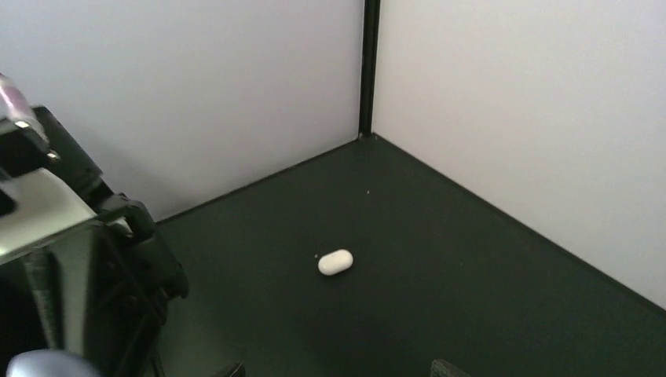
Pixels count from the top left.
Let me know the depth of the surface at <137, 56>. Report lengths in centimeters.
Approx. 61.0 centimeters
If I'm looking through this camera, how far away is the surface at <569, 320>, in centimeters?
Approx. 55.9 centimeters
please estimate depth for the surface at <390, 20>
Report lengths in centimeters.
Approx. 82.7 centimeters
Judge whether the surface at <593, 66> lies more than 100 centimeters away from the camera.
No
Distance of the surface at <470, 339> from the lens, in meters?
Approx. 0.538 meters
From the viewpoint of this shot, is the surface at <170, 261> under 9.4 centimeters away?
No
